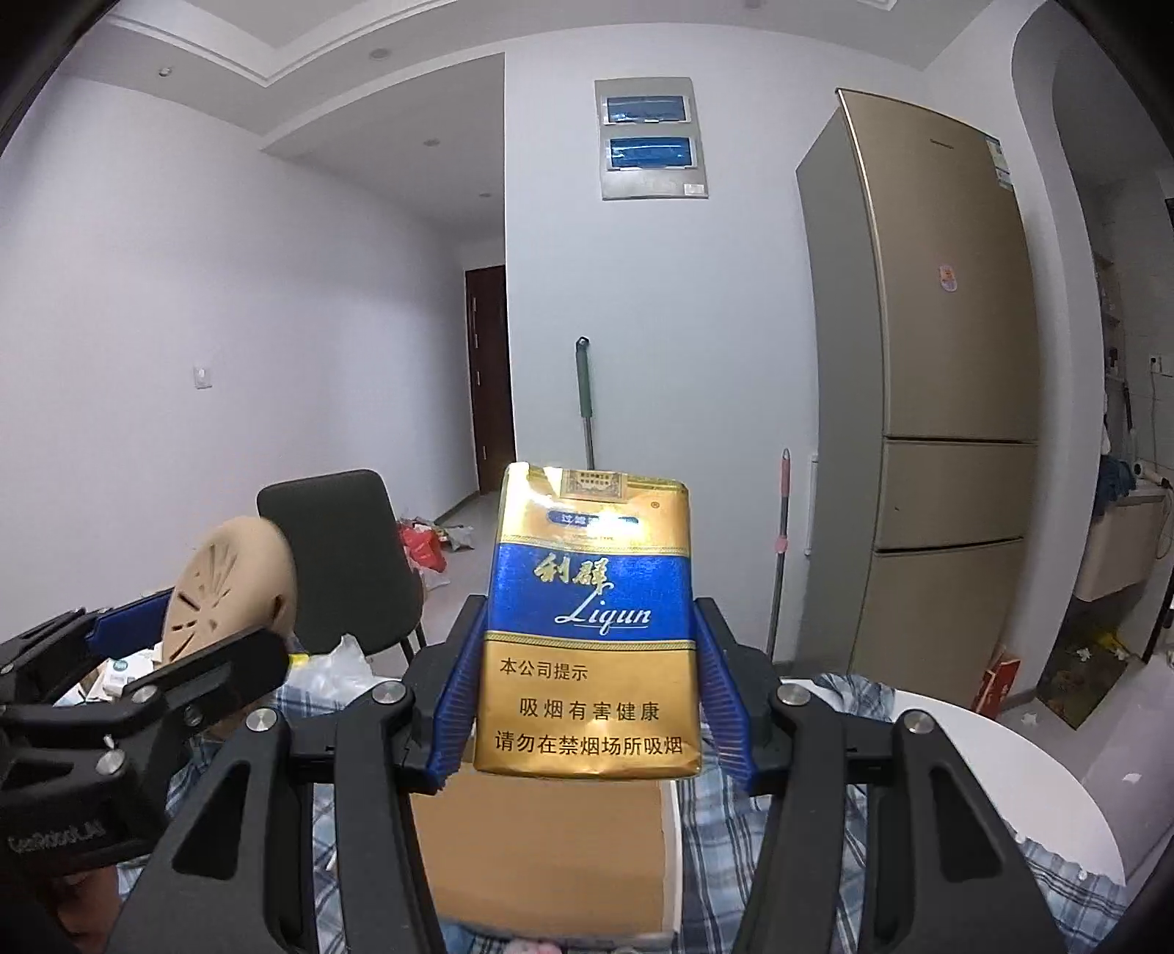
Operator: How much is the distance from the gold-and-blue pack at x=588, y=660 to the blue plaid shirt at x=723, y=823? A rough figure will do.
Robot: 323 millimetres
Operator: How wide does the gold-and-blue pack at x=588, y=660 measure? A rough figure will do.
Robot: 50 millimetres
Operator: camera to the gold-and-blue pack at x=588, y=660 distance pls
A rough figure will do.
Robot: 100 millimetres
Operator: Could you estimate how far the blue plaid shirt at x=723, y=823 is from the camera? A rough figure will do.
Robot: 287 millimetres
